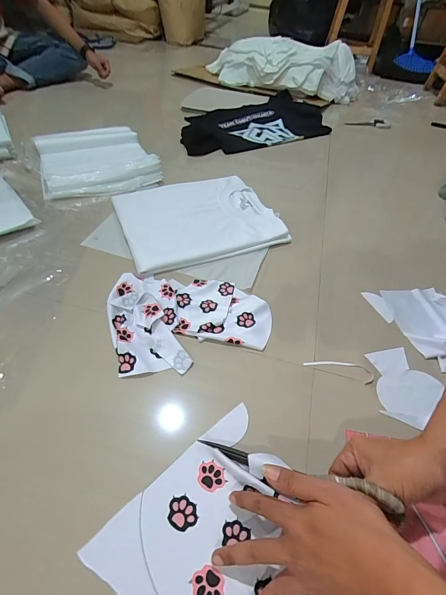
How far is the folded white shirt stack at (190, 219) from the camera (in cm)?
76.0
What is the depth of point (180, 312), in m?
0.55
